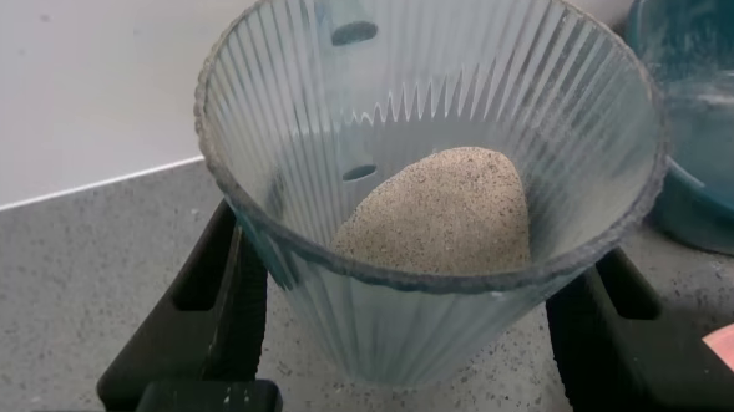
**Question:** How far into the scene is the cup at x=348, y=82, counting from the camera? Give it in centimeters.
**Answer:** About 12.8 centimeters

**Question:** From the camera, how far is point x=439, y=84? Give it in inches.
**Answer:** About 5.2 inches

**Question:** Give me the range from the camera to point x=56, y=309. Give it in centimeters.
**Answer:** About 30.7 centimeters

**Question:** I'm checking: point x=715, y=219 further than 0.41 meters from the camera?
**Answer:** No

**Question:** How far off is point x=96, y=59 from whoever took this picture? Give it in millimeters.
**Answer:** About 284 millimeters

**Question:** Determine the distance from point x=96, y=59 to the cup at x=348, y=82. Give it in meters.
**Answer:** About 0.252 meters

